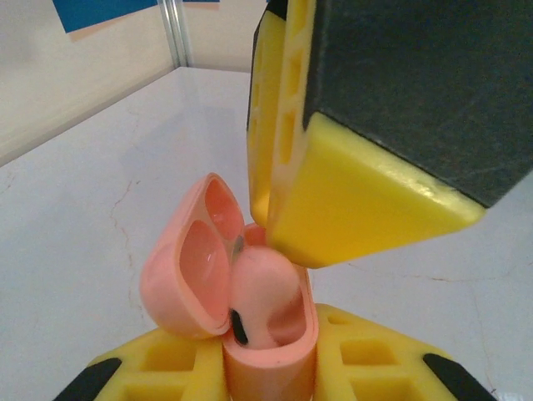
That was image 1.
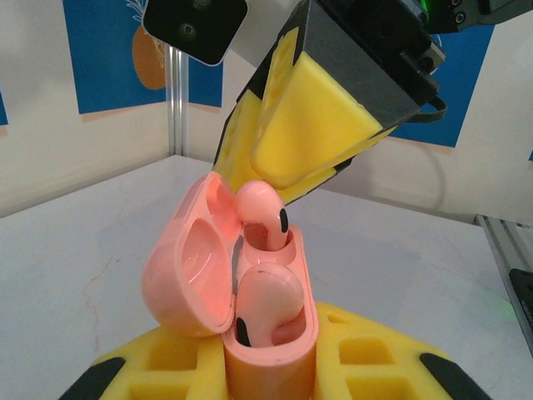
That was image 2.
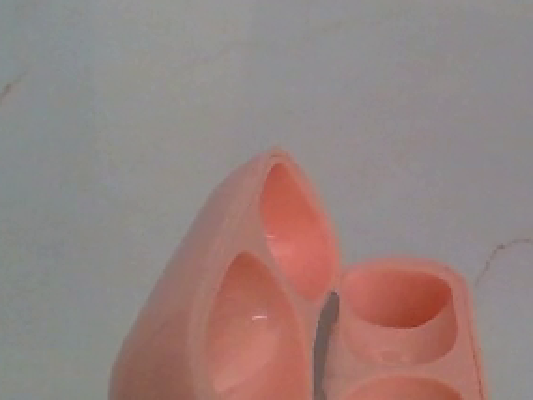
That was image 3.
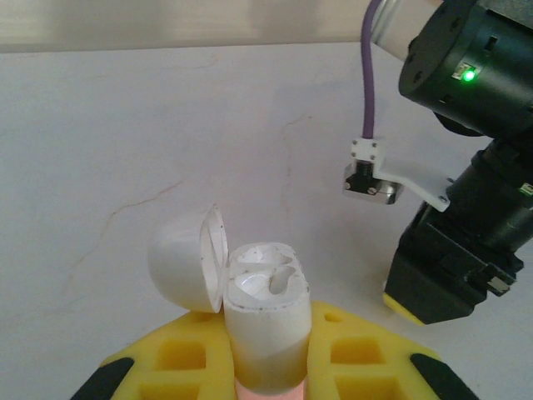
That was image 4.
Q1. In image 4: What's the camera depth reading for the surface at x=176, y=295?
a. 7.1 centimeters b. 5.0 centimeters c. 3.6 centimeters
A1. a

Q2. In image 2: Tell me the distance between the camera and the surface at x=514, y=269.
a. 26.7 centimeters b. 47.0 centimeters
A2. b

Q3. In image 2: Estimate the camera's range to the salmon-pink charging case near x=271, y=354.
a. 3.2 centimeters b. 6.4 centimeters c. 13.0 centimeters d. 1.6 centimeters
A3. b

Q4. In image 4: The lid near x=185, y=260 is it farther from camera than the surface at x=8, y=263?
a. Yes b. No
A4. b

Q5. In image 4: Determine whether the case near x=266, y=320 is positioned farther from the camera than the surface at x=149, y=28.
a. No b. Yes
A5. a

